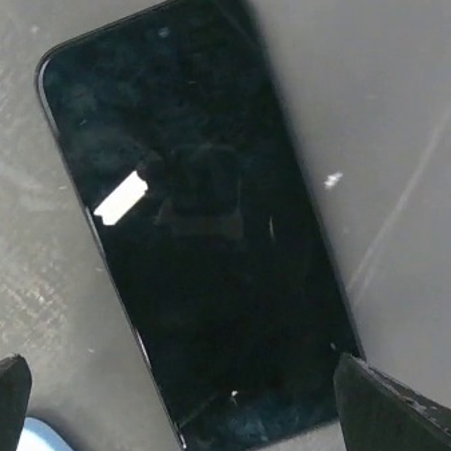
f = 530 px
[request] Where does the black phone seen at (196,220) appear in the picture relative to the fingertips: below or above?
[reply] Above.
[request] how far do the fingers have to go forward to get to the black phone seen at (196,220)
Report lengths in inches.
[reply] 1.9 inches.
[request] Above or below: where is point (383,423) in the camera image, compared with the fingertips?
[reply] Below.
